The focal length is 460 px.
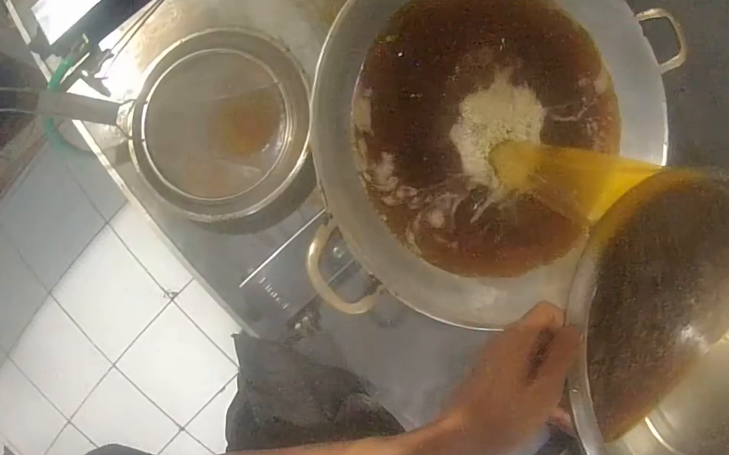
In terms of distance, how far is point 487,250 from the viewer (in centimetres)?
54.5

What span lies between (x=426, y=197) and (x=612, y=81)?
1.058 ft

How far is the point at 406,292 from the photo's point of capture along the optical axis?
48.5 centimetres

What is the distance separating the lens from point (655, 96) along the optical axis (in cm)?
53.4

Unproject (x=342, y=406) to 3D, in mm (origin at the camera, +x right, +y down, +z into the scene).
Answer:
(-32, 208, 517)

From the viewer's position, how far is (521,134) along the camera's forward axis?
21.13 inches

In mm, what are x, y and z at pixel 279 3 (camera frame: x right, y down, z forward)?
(-149, -342, 649)

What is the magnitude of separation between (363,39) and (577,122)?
303 mm

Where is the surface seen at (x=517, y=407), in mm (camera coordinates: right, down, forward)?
(88, 108, 249)

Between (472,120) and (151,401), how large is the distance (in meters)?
1.236

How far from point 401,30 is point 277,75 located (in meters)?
0.218

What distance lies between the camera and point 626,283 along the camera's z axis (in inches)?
13.06

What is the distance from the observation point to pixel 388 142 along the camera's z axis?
19.64 inches

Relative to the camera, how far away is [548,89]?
538mm

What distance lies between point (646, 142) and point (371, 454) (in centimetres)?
55.8

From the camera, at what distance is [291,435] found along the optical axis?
0.454 meters

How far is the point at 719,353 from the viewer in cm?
37.0
